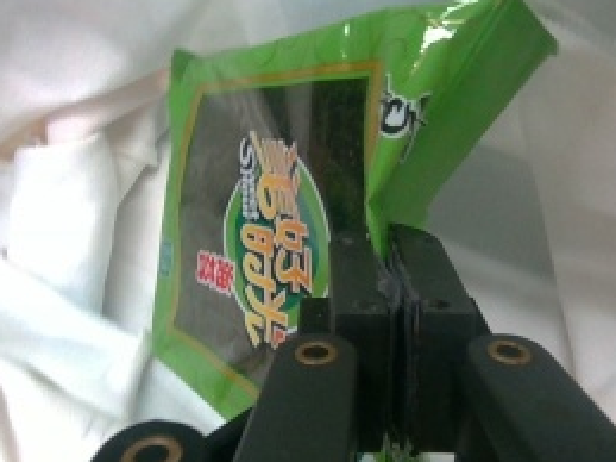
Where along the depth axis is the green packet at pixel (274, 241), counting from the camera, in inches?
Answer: 5.2 in
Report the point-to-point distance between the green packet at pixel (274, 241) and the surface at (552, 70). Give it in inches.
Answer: 3.5 in
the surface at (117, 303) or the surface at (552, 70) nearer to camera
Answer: the surface at (552, 70)
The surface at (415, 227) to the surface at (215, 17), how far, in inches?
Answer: 5.3 in
